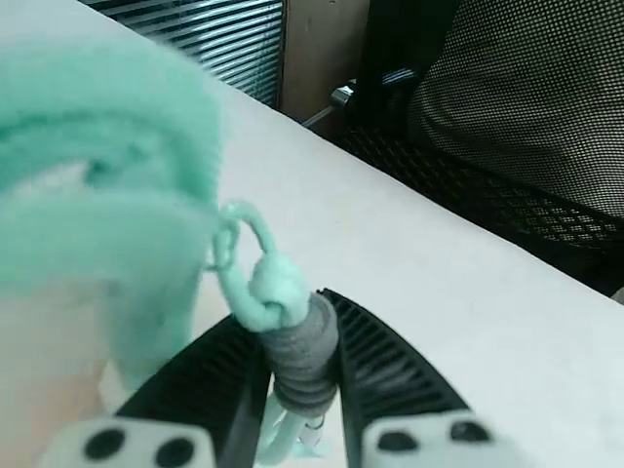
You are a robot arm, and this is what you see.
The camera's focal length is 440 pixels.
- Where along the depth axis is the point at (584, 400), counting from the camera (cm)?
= 27.3
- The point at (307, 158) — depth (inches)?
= 15.2
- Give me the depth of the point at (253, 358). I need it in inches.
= 4.0
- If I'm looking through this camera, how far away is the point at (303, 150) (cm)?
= 39.2
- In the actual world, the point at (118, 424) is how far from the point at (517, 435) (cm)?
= 24.5
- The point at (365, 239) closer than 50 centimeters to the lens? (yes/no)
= yes
